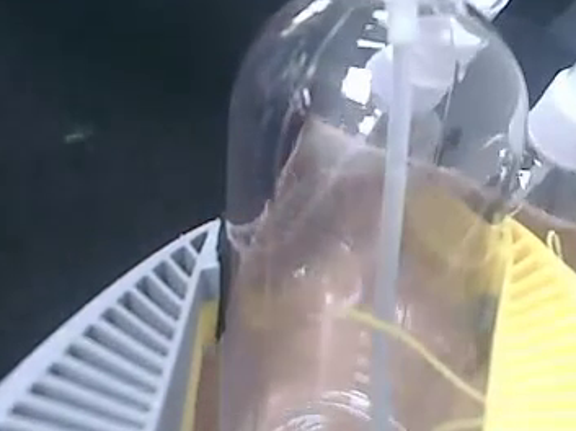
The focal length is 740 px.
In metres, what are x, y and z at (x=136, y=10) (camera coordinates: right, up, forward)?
(-0.074, 0.100, 0.360)

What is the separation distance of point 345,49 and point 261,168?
2.2 centimetres

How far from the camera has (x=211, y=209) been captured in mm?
294

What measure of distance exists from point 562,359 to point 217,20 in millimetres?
299

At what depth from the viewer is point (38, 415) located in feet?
0.300

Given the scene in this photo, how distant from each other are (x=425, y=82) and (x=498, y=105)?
12 millimetres

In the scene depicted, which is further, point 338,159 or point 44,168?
point 44,168

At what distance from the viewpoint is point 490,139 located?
0.350ft

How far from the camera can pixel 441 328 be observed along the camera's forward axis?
113 mm

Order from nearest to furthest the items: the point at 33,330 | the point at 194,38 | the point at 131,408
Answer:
the point at 131,408 < the point at 33,330 < the point at 194,38

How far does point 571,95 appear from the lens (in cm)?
15.4

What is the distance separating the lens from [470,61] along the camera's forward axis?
101mm

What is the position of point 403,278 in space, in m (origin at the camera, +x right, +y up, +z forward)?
(0.017, -0.009, 0.110)

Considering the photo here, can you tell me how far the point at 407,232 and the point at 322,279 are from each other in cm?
1.5

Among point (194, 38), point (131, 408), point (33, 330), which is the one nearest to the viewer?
point (131, 408)

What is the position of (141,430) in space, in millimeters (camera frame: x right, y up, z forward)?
(-17, -25, 93)

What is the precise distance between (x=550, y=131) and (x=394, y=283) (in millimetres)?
74

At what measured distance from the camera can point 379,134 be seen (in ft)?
0.342

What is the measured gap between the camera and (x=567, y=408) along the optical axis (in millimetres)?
95

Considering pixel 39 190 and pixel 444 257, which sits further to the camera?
pixel 39 190

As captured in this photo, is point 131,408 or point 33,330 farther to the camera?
point 33,330

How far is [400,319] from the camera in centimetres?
11.2
